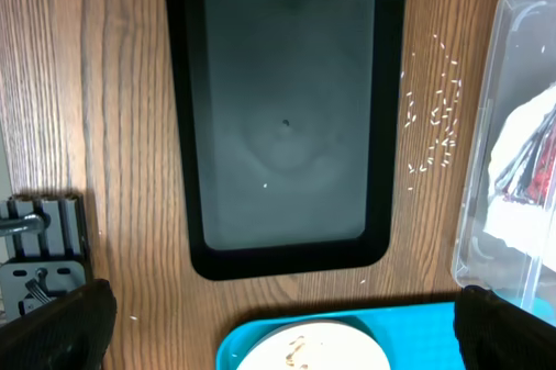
How far would my fingertips travel in a straight line to get to the black tray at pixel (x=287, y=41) (cm)?
=> 26.7 cm
